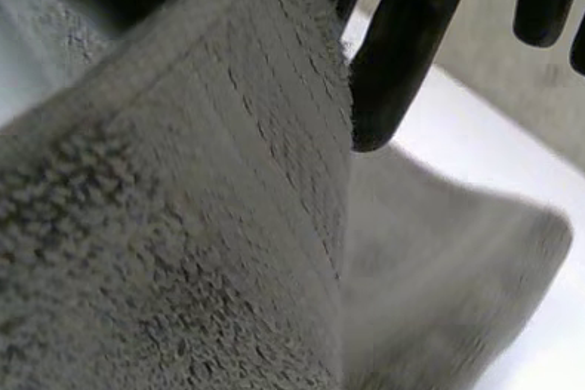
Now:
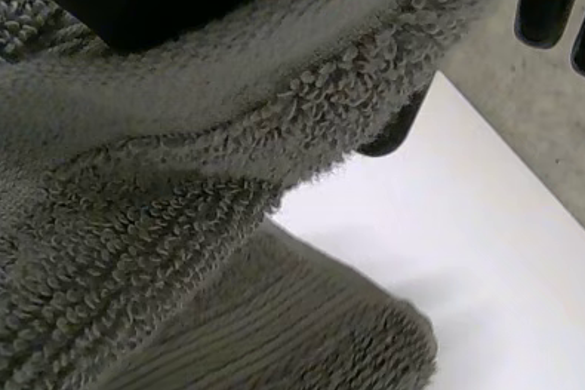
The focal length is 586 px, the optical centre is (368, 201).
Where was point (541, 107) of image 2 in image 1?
[506, 65]
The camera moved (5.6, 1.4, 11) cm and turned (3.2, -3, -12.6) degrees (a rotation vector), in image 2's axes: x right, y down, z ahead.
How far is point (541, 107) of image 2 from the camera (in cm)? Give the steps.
Match in image 1: (506, 65)
Lens distortion: small
Without the rotation = (506, 65) rotated by (-3.2, 3, 12.6) degrees = (560, 134)
Disparity in y = 134 - 107 = 27 px
Pixels from centre = 134 - 201 = -67 px
Depth = (focal length * move down - pixels from centre * move ahead) / disparity = (586 * 1.4 - (-67) * 11) / 27 = (820.4 - (-737)) / 27 = 1557.4 / 27 = 57.7 cm
